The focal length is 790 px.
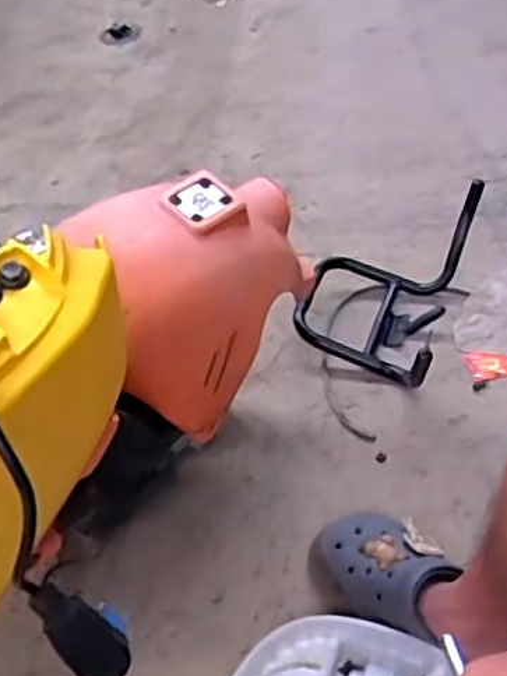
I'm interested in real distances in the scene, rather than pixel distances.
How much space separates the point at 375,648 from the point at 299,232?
700 mm

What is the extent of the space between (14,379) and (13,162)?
1215mm

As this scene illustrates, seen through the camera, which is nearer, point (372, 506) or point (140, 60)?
point (372, 506)

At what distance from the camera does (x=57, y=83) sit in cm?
164.6

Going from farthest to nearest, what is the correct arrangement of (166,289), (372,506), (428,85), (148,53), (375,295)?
(148,53) > (428,85) > (375,295) > (372,506) > (166,289)

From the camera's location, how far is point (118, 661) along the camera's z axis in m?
0.44

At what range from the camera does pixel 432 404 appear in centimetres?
99.9

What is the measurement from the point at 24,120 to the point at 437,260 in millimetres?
828

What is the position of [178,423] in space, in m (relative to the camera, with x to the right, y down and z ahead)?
(-0.066, 0.078, 0.725)

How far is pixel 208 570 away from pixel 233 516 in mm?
70

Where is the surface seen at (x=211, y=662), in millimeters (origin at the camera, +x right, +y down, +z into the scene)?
(-43, 340, 822)

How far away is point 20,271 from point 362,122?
1.19 metres

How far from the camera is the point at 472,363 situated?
3.409ft

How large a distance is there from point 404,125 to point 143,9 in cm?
75.4

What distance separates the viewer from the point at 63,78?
5.507ft

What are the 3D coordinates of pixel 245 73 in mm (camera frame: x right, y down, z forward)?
(-13, -545, 1667)

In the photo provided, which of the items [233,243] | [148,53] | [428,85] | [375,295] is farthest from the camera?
[148,53]

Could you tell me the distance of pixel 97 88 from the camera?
5.356 feet

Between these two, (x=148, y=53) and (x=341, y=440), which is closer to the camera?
(x=341, y=440)

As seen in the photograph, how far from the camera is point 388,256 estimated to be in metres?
1.20

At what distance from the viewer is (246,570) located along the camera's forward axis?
0.87 meters

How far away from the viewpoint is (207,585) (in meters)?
0.86

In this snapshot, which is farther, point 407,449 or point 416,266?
point 416,266
